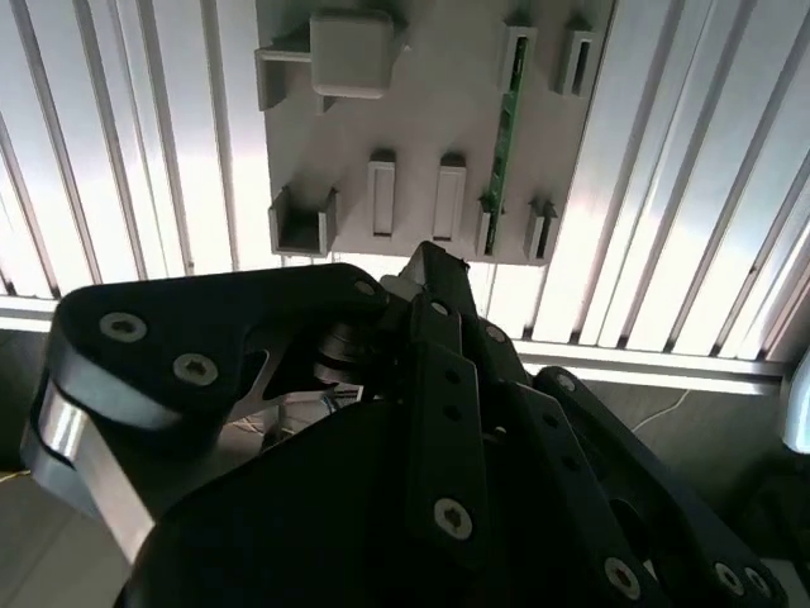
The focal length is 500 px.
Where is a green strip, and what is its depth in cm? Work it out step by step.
Position in the image: (494, 199)
Endpoints: (484, 253), (518, 38)
Size in pixels = sqrt((518 - 484)^2 + (253 - 38)^2) = 218 px
Physical size ≈ 13.5 cm
Depth = focal length * physical size / size in pixels = 500 * 13.5 / 218 = 31.0 cm
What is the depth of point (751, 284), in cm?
38.7
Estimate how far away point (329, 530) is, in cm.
6.4
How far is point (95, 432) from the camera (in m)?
0.071
